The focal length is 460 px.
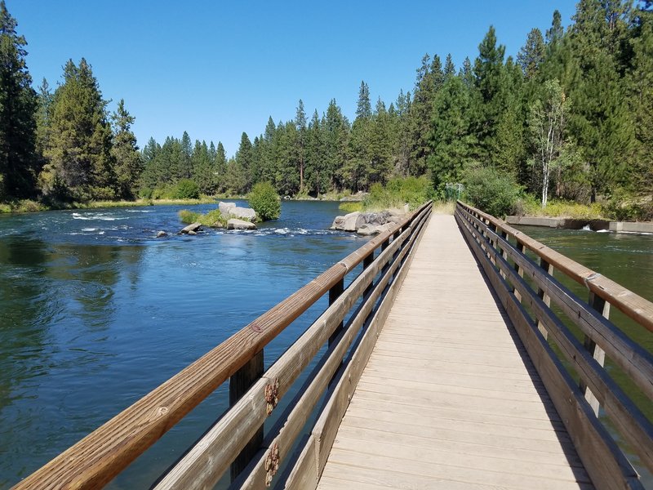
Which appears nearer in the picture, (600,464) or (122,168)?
(600,464)

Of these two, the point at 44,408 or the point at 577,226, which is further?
the point at 577,226

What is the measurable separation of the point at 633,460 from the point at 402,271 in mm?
4600

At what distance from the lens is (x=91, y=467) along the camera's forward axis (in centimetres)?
104

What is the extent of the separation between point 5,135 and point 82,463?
183 feet

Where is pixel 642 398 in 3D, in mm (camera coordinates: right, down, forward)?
(4207, 2036, 6180)

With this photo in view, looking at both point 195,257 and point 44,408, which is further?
point 195,257

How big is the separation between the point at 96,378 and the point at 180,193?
7342 centimetres

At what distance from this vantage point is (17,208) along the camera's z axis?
4212 centimetres

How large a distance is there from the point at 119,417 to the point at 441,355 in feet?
13.6

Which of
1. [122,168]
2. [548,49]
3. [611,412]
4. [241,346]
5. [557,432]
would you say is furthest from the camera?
[122,168]

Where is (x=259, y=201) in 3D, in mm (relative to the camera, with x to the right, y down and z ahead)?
(-5376, -3486, 37094)

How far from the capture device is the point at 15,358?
783 centimetres

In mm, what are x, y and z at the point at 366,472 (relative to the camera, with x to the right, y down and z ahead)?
(239, 1370, 2801)

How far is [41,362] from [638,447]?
8290mm

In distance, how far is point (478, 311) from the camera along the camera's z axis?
6.80 m

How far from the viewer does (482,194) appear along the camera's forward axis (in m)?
34.5

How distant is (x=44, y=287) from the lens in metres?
12.8

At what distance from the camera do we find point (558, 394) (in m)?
3.57

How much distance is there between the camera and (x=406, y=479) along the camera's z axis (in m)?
2.72

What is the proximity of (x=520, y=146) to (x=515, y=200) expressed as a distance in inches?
318

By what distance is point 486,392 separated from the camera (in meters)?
3.99

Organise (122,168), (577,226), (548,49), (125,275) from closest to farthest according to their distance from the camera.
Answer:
(125,275), (577,226), (548,49), (122,168)
